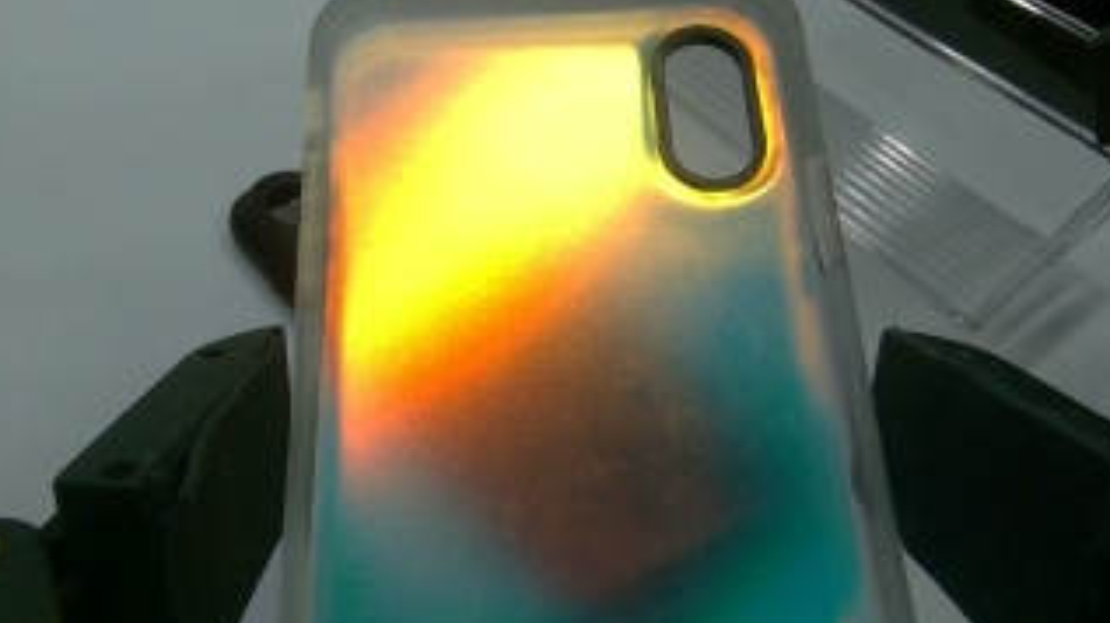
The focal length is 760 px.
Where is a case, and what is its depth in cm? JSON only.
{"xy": [583, 418], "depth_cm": 8.4}
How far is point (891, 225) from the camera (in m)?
0.299
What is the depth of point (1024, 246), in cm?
31.0
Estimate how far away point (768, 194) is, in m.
0.091
